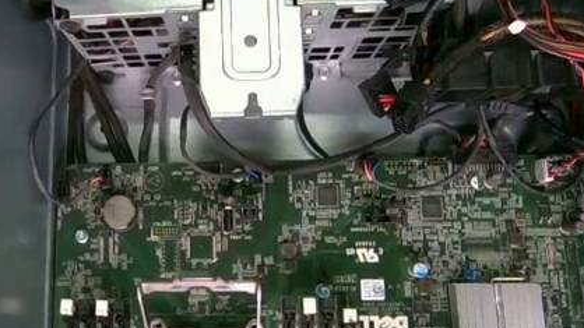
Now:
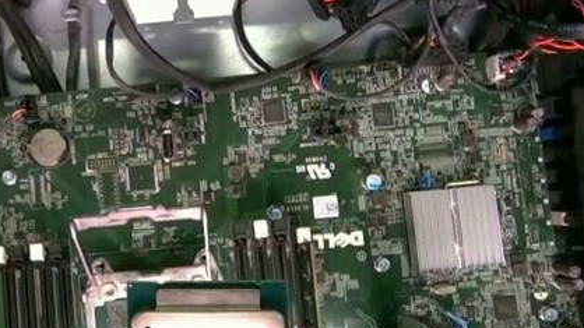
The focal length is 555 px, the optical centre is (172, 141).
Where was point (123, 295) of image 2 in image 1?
out of view
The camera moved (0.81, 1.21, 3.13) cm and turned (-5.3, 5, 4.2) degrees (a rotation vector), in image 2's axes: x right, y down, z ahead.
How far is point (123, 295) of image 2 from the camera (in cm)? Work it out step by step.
Match in image 1: out of view, so can't triangulate
Depth by eye: about 28.8 cm
